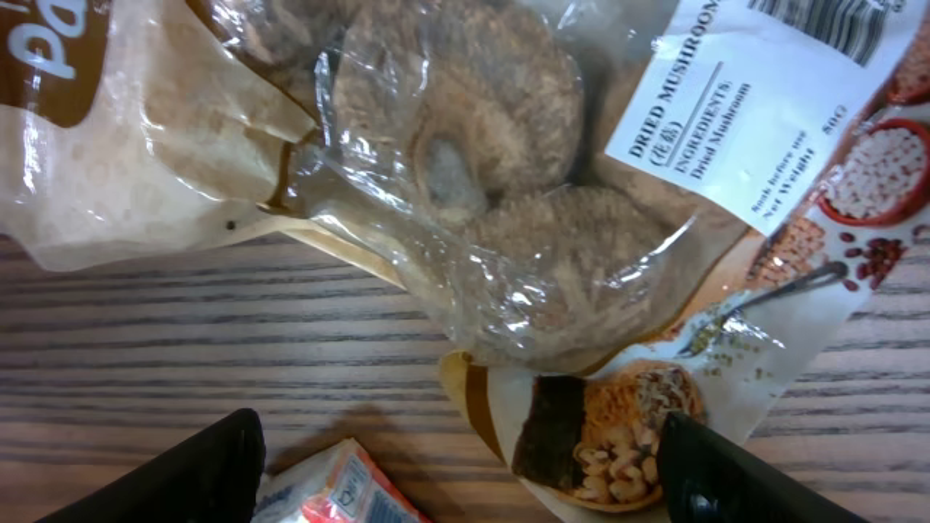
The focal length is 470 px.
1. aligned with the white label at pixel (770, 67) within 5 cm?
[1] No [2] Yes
[1]
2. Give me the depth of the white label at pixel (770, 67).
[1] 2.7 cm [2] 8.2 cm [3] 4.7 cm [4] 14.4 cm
[2]
